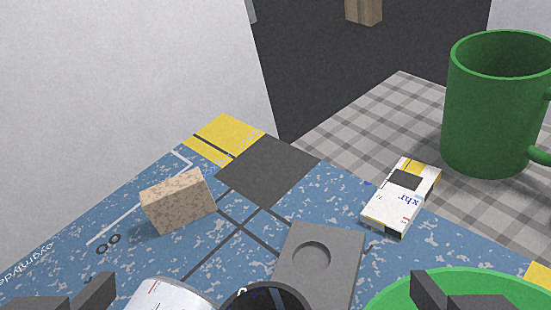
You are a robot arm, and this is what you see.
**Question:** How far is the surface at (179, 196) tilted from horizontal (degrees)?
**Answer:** 90°

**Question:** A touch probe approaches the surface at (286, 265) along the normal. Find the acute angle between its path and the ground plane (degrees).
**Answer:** 90°

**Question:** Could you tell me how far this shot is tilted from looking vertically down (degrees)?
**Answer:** 49°

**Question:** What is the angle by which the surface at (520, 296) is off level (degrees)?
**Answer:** 39°

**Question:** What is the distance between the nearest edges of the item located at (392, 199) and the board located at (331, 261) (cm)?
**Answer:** 1.3 centimetres

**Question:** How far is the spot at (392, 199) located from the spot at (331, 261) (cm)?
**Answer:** 7.2 centimetres

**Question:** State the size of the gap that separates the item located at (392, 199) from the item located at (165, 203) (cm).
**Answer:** 12.4 centimetres

